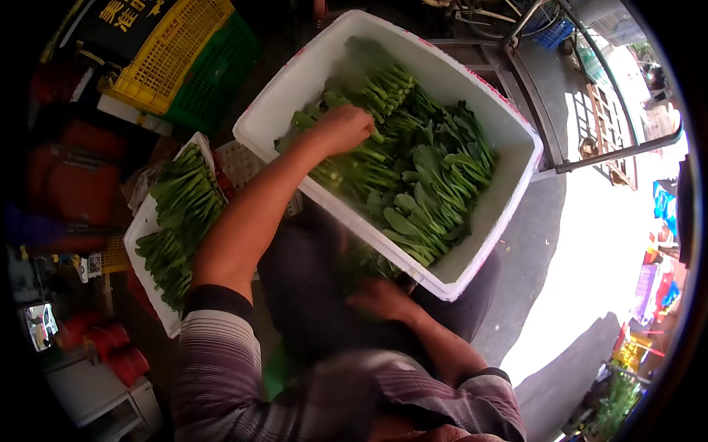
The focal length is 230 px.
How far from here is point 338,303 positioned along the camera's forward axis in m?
0.423

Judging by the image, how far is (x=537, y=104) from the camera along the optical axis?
0.577m

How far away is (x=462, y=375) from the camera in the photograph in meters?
0.315

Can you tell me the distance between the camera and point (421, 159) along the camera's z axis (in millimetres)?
459

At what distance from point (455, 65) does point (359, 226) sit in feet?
1.329

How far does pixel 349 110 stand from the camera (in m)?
0.351

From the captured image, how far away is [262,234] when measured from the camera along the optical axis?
11.41 inches

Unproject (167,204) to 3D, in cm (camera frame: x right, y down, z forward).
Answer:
(-47.5, -2.1, 44.9)

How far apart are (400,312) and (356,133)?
0.341m

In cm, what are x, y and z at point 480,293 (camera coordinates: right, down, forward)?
(29.7, 18.1, 42.4)

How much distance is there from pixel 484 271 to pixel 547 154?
62.4 centimetres

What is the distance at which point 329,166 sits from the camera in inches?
21.12

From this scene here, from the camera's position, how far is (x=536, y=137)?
361mm

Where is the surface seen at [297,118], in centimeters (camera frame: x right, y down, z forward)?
(-13.3, -24.5, 54.3)

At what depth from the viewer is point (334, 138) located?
34.4 centimetres

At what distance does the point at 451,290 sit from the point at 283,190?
1.099ft
